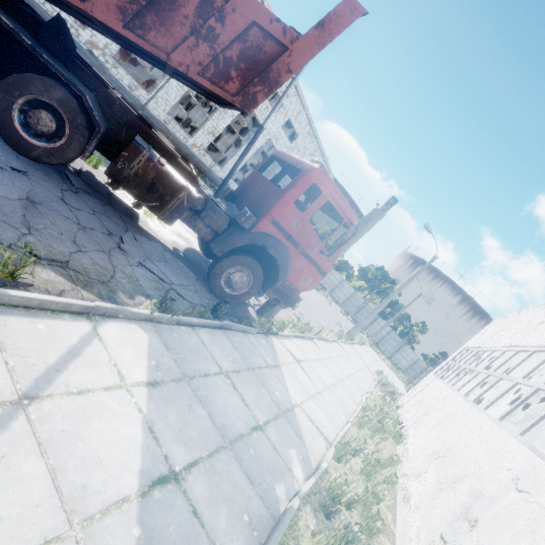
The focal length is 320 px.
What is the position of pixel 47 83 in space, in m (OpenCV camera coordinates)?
(-3.35, -2.80, 5.18)

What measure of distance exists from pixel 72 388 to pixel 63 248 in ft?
7.51

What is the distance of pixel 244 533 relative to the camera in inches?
120

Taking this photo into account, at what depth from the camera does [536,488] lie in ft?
12.6

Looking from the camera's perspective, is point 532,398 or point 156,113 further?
point 156,113

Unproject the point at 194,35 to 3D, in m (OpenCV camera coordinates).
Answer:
(-1.18, -3.63, 5.24)

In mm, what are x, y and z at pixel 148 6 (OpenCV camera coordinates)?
(-1773, -3827, 4992)

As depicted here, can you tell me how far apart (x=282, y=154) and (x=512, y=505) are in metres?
8.19

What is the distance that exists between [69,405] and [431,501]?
6.20 metres

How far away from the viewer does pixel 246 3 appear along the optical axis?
5.25 m

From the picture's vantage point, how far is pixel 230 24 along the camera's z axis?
17.4ft

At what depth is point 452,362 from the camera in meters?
17.3

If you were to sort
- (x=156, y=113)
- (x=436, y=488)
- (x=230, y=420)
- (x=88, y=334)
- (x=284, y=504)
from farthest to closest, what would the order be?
(x=156, y=113) → (x=436, y=488) → (x=230, y=420) → (x=284, y=504) → (x=88, y=334)

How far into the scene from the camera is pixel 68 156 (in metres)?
5.66

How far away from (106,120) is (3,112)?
1.43 metres

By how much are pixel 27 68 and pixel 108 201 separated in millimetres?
2371

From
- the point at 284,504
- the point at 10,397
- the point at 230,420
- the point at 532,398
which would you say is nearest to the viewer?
the point at 10,397

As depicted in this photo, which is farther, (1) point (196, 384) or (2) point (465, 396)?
(2) point (465, 396)

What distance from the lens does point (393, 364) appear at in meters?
42.1

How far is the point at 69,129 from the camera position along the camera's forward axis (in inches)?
217

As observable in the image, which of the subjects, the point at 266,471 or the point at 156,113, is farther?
the point at 156,113

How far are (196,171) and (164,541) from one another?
27.0 metres

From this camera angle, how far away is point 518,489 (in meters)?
4.10
